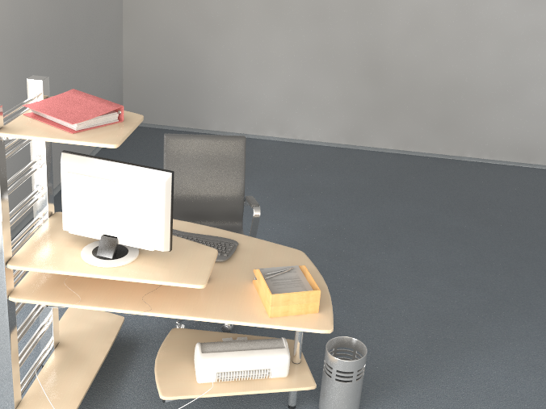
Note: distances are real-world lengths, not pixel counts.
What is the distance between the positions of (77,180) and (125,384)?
1237 mm

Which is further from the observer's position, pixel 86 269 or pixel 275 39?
pixel 275 39

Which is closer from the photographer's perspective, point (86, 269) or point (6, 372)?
point (86, 269)

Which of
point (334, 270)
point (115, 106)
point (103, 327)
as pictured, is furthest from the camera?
point (334, 270)

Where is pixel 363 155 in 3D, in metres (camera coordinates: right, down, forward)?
(0.93, -0.51, 7.33)

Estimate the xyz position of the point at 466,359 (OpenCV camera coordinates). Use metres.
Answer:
(1.14, 0.91, 4.19)

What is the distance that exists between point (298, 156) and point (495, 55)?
222 centimetres

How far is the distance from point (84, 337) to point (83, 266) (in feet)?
3.11

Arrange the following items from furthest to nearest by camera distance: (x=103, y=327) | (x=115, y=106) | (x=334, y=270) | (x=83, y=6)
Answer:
(x=83, y=6)
(x=334, y=270)
(x=103, y=327)
(x=115, y=106)

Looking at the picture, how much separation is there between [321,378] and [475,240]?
2.28 meters

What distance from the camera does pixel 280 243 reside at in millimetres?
5398

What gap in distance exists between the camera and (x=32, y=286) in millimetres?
3250

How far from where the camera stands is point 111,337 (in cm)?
395

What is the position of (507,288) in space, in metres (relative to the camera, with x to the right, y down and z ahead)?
(1.66, 0.60, 4.99)

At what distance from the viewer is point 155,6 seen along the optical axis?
23.4 feet

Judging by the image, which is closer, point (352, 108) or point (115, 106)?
point (115, 106)

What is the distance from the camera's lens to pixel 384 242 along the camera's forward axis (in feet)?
18.1

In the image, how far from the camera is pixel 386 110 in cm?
733

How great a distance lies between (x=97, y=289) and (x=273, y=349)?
0.86m

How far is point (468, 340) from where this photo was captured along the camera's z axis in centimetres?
437

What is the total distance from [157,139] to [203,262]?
4.28 m

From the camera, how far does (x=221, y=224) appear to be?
4.44 m

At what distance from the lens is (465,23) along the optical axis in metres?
6.89
